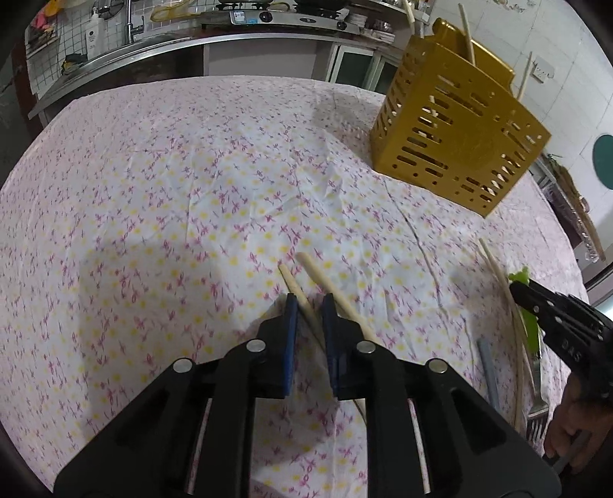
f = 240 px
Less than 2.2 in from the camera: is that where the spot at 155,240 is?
no
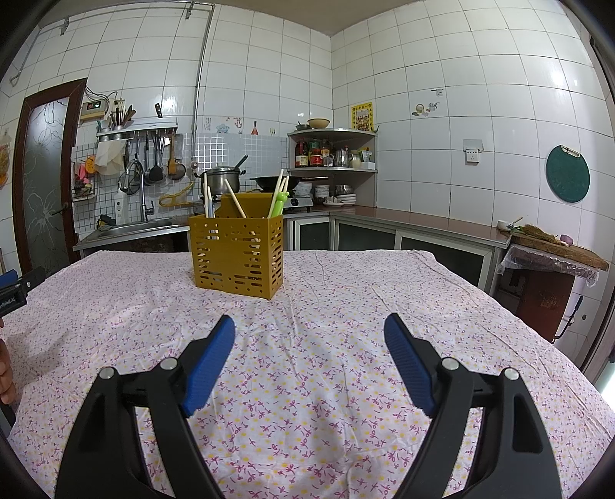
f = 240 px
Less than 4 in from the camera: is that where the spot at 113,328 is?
no
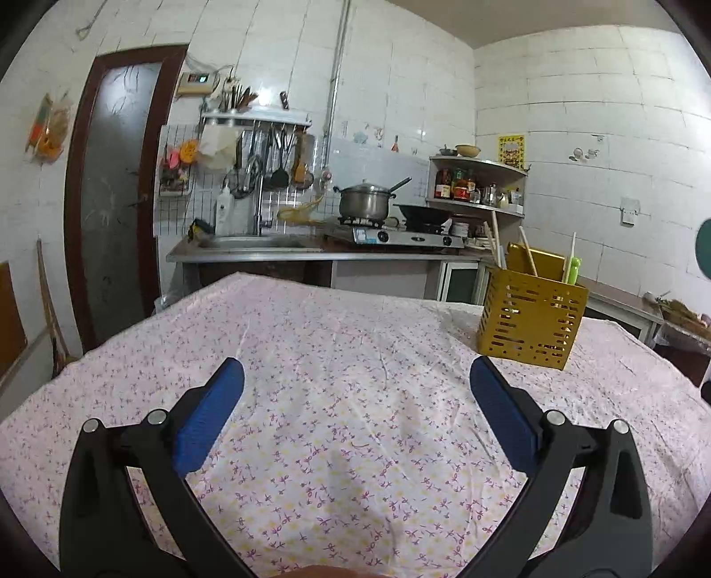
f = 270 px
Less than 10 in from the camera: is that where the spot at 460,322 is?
no
